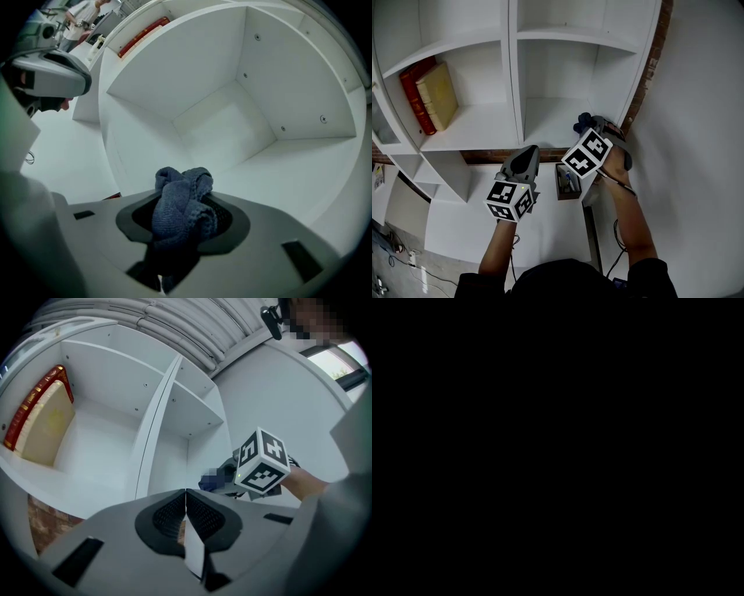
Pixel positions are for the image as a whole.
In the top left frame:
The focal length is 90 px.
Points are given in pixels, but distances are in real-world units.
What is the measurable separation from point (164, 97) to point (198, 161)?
22.7cm

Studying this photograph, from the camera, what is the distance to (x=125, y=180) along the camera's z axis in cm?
9.4

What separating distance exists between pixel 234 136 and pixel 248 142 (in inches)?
1.85

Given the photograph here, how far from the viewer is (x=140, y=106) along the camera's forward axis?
0.179m

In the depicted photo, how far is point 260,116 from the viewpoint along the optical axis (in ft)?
0.728

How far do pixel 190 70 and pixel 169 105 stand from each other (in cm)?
10.8

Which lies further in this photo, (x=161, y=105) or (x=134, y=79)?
(x=161, y=105)

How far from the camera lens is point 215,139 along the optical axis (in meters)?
0.280

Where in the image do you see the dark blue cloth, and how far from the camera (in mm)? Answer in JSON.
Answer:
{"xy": [181, 192], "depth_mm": 82}

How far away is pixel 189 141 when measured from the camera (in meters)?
0.313

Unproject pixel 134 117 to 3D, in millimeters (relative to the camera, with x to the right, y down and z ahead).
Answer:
(-100, -57, 151)

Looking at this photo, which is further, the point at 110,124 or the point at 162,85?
the point at 162,85

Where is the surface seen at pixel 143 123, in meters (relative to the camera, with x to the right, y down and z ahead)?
(-0.089, -0.050, 0.170)

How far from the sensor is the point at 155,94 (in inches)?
6.75

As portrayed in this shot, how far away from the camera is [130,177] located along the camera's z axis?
0.100 meters

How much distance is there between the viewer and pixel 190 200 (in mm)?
81

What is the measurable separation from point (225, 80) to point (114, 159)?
0.349 m

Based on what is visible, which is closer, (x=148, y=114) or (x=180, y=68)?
(x=180, y=68)
